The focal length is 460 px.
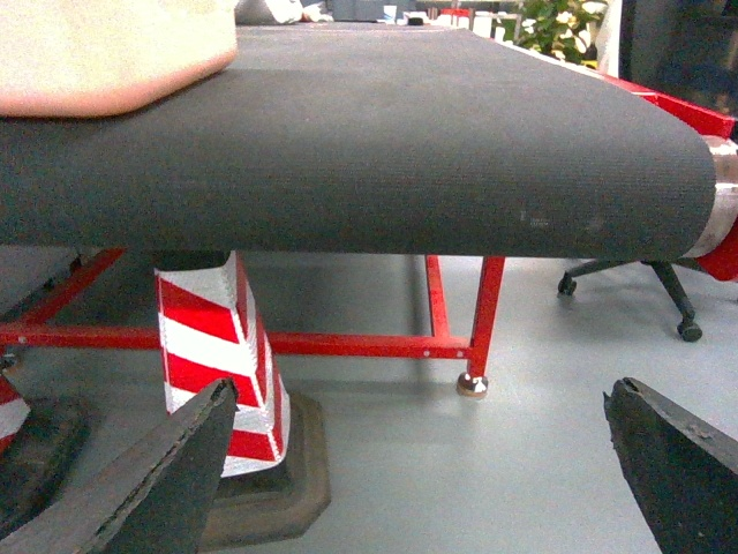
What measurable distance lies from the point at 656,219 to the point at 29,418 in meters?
1.225

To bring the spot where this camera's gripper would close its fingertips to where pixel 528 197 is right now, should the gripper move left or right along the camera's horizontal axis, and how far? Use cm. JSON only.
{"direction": "right", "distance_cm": 8.7}

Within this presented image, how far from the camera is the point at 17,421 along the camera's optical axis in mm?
971

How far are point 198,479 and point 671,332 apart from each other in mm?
1686

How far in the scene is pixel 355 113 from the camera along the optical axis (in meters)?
0.312

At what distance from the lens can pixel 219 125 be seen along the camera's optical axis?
29.8 centimetres

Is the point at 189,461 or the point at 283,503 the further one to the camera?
the point at 283,503

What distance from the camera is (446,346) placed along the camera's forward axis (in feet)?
3.797

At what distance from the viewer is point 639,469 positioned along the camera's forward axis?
0.293 feet

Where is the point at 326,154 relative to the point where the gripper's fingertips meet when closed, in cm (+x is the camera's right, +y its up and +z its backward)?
(-3.8, 10.7, -18.6)

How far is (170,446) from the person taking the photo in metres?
0.079

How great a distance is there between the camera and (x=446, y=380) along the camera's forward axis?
1.265 m

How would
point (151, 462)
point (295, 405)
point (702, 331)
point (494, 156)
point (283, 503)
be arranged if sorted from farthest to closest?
point (702, 331) → point (295, 405) → point (283, 503) → point (494, 156) → point (151, 462)

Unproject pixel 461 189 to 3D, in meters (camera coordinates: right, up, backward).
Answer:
(0.054, 0.061, -0.284)

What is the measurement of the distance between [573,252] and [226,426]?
0.291 metres

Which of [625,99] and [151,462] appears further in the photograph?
[625,99]

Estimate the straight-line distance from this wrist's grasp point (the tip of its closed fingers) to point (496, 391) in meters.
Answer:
1.197

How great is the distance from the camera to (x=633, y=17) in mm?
1176

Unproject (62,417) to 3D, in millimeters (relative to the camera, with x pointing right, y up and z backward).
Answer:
(-703, -287, -1051)

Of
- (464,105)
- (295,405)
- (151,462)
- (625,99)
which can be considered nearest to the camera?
(151,462)

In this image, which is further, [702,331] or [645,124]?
[702,331]

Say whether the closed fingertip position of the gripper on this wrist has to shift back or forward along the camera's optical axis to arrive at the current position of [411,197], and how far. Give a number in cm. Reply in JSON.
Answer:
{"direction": "forward", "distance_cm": 18.7}

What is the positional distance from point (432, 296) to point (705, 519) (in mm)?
1291

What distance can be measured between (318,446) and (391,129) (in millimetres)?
873

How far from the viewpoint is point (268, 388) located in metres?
0.882

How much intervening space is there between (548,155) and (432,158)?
0.235ft

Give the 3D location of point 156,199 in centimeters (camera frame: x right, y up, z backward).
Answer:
(-13.9, 5.8, -29.7)
